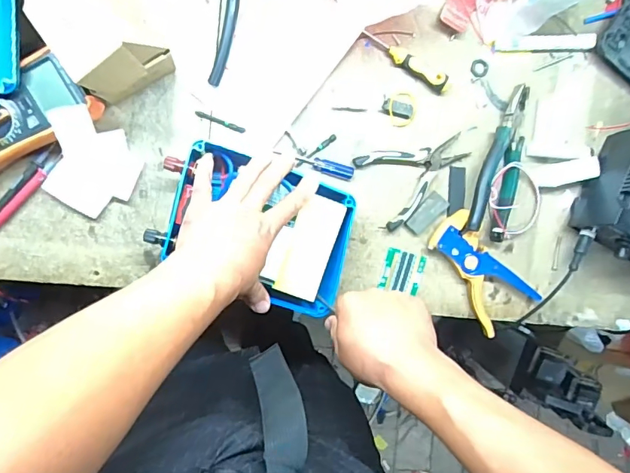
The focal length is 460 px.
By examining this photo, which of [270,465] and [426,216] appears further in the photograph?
[426,216]

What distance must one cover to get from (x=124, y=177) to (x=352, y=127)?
291 millimetres

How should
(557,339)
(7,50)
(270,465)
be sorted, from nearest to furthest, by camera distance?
1. (270,465)
2. (7,50)
3. (557,339)

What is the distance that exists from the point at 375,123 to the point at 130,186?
0.320 metres

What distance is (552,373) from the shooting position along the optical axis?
1039 millimetres

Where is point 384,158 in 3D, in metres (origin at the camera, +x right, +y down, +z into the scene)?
(0.088, -0.100, 0.588)

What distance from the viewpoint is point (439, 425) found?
0.336 m

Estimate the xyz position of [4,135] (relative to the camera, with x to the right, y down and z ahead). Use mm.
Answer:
(-341, -111, 506)

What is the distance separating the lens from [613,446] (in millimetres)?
1446

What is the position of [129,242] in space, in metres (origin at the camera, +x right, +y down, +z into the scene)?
(-0.231, 0.008, 0.574)

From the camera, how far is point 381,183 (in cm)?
60.1

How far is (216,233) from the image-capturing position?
17.06 inches

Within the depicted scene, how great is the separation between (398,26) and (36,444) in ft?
1.917

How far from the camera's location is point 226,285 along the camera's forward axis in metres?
0.376

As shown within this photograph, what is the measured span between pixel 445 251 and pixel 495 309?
0.123 meters

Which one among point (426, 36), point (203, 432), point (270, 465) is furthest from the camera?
point (426, 36)

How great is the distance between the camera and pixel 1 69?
48.7 centimetres

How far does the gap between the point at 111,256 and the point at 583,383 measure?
101.4cm

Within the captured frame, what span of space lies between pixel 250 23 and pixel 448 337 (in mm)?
958

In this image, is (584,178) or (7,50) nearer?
(7,50)

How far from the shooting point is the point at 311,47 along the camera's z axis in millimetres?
577

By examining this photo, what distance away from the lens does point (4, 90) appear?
1.609ft

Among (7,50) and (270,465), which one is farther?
(7,50)
